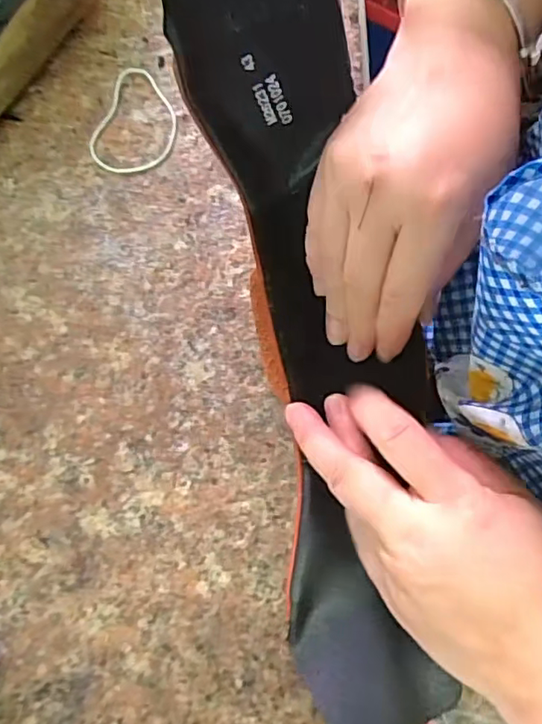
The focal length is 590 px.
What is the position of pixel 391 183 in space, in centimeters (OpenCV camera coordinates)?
(4.5, -6.7, 21.2)

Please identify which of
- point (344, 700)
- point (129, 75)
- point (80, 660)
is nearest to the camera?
point (344, 700)

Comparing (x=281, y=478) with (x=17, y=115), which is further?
(x=17, y=115)

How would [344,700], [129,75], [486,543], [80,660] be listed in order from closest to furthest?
1. [486,543]
2. [344,700]
3. [80,660]
4. [129,75]

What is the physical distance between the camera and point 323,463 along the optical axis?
0.250 metres

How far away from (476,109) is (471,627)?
19.3 centimetres

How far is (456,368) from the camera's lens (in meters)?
0.280

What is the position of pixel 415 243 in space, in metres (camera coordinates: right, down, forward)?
(0.057, -0.046, 0.223)

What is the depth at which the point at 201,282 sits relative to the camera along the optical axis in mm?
304

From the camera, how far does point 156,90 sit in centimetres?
31.8

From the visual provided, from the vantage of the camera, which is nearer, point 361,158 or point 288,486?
point 361,158

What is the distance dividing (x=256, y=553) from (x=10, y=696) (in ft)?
0.414

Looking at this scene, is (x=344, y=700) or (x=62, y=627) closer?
(x=344, y=700)

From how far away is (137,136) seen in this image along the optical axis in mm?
316

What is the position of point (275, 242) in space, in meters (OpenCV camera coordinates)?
(0.002, -0.058, 0.280)

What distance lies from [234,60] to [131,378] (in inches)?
6.16

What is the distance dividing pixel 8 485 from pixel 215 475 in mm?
99

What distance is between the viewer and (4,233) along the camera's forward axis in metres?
0.313

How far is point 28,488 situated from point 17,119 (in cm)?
19.5

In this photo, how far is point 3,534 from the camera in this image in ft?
0.967

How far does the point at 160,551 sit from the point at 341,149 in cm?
20.2

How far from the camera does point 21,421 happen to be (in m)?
0.301

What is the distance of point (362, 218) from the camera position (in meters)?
0.224
